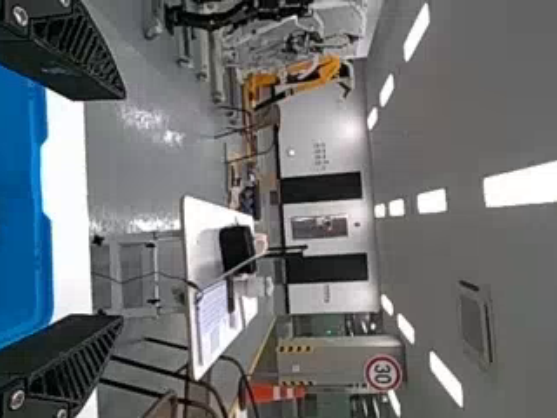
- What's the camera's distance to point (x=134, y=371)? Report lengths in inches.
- about 86.0 inches
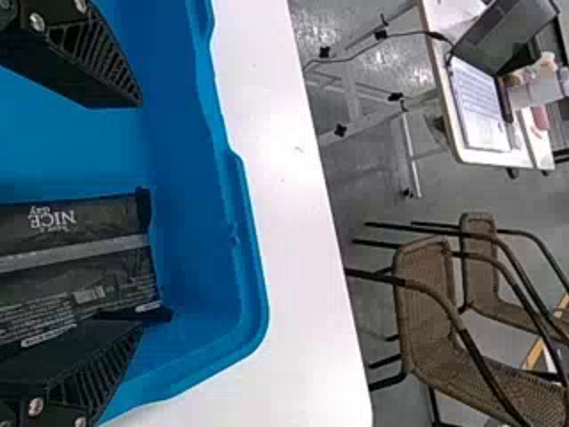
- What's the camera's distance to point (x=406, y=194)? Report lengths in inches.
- about 85.6 inches
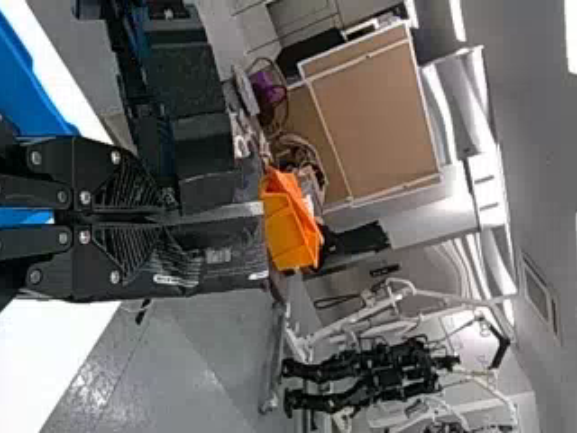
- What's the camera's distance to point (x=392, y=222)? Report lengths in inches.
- about 206.1 inches
